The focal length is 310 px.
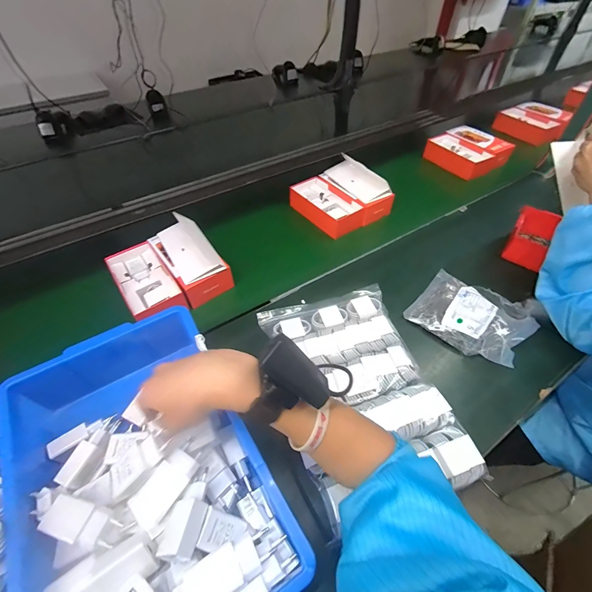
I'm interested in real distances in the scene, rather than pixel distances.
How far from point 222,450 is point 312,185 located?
645 millimetres

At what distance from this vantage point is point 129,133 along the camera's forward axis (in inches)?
43.28

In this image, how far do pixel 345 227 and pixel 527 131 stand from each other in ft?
2.576

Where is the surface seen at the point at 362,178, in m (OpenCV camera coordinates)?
(0.160, -0.282, 0.740)

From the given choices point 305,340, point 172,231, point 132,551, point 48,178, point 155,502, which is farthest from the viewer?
point 48,178

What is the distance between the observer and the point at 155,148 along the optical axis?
1.195m

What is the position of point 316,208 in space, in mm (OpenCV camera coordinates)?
(48, -211, 743)

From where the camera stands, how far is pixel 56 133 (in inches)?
41.59

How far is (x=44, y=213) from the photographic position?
115.0 centimetres

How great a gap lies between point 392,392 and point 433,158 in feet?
2.566

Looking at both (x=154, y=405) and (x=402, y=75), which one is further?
(x=402, y=75)

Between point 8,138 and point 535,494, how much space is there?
2123 mm

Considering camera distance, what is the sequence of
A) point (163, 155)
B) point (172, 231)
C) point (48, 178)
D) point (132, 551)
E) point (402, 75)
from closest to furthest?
point (132, 551)
point (172, 231)
point (48, 178)
point (163, 155)
point (402, 75)

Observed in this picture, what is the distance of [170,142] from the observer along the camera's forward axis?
120.1 centimetres

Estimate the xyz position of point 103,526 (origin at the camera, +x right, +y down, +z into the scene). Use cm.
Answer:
(-19.9, 23.9, 31.9)

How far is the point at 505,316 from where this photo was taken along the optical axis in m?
0.537

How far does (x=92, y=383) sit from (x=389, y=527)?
1.468 ft

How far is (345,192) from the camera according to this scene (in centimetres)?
75.1

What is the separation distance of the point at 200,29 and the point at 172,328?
121.5 cm

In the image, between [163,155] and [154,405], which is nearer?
[154,405]

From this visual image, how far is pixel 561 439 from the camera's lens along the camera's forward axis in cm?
62.9

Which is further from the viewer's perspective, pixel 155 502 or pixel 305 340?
pixel 305 340

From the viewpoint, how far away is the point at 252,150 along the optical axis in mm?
1373
